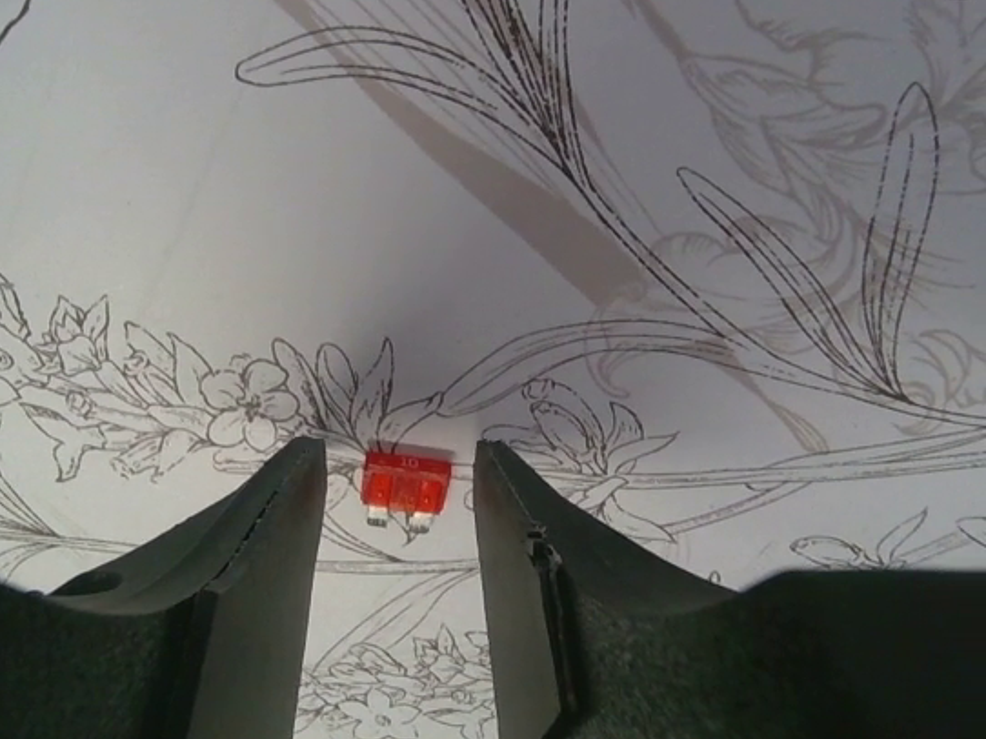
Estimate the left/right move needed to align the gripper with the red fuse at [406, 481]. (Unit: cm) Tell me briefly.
0.5 centimetres right, roughly.

